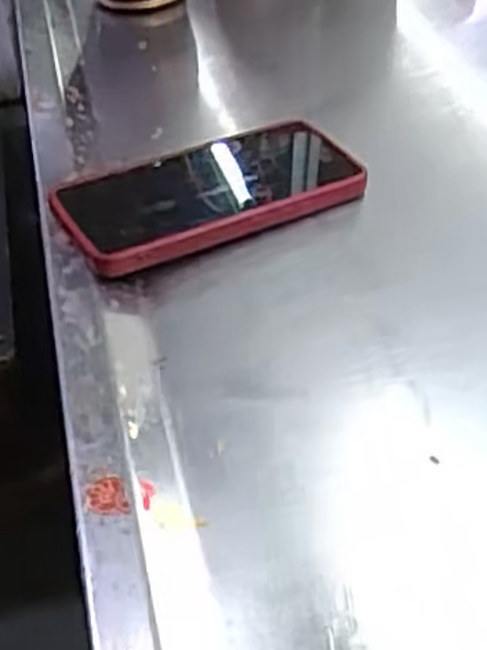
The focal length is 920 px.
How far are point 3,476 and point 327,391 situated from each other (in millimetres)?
819

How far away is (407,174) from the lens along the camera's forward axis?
541 mm

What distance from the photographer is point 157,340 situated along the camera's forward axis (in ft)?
1.44

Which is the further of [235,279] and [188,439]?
[235,279]

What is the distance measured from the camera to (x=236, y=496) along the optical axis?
36.4 centimetres

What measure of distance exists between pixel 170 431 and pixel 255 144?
227 mm

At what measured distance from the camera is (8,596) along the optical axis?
4.046ft

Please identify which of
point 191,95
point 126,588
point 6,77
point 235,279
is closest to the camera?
point 126,588

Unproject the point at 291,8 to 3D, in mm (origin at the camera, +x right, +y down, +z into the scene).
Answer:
(50, -328, 965)

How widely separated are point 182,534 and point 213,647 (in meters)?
0.05

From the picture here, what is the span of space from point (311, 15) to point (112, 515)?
29.44 inches

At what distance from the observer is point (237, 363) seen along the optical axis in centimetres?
42.5

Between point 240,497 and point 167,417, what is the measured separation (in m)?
0.06

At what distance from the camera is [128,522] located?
0.35 m

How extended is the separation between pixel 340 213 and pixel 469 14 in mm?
523

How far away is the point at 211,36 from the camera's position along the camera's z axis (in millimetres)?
1019

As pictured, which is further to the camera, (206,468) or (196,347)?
(196,347)

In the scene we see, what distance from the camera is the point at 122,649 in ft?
1.03

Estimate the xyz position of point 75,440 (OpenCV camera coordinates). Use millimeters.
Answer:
(-72, 50, 390)

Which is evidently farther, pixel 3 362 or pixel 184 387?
pixel 3 362

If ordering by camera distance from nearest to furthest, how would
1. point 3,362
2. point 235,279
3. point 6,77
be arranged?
point 235,279 < point 3,362 < point 6,77

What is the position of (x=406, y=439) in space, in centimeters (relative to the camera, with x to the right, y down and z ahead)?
(6.8, 4.8, 38.4)

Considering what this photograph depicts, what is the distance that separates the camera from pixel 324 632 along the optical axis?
0.32 m
